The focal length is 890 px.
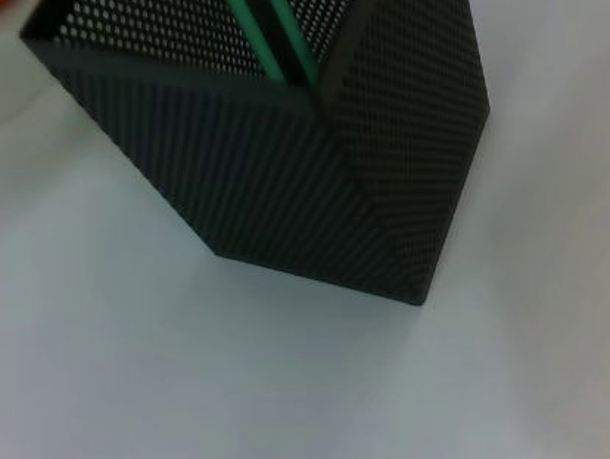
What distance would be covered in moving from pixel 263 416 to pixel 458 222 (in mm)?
80

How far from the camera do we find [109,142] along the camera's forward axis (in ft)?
1.053

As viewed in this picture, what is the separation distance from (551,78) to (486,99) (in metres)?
0.023

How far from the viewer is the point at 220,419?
0.257m

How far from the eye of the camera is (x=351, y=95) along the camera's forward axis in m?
0.182

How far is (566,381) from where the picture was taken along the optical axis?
232 millimetres

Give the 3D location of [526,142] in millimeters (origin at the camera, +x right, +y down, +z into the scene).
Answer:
(68, -27, 269)

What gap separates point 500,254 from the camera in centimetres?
25.5

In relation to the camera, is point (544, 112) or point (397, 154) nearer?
point (397, 154)

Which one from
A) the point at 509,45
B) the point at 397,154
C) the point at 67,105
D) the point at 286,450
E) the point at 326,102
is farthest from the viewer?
the point at 67,105

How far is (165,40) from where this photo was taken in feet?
0.760

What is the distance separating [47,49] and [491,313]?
0.135 m

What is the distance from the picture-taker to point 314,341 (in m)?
0.260

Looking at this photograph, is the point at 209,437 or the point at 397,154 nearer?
the point at 397,154

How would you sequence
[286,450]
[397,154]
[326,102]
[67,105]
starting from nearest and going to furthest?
[326,102], [397,154], [286,450], [67,105]

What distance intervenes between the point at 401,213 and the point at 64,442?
124mm

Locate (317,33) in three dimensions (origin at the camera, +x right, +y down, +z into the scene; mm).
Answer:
(4, -57, 257)

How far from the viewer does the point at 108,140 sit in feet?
1.053

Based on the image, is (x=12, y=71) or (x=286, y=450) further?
(x=12, y=71)

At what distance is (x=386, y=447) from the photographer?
23.9 cm

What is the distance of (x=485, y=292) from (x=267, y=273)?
67 mm

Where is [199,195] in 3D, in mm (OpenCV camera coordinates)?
(-28, -9, 238)

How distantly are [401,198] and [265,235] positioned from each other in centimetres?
4.4
